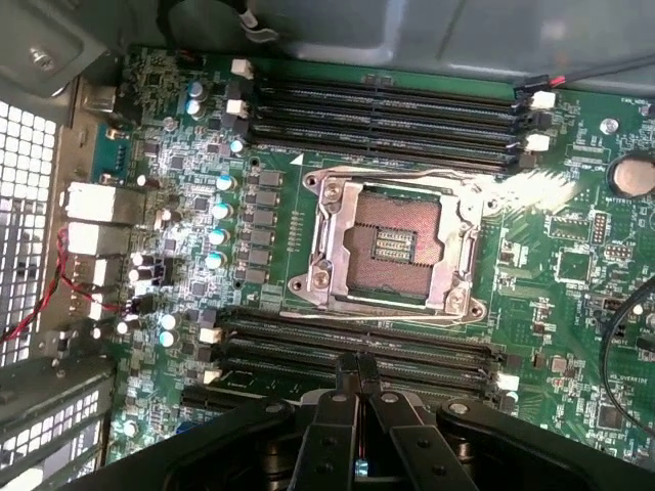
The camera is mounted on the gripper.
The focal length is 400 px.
Operator: What depth does the camera see pixel column 183, row 341 at?
Robot: About 22.0 centimeters
Operator: Is the camera closer to pixel column 570, row 36 than to pixel column 102, row 199? (Y/N)
Robot: Y
Operator: How far back from the lens is the CPU socket at column 394, row 246?
Robot: About 20.8 centimeters
Operator: distance from pixel column 183, row 341 to the CPU socket at column 394, row 246?
Robot: About 12.5 centimeters
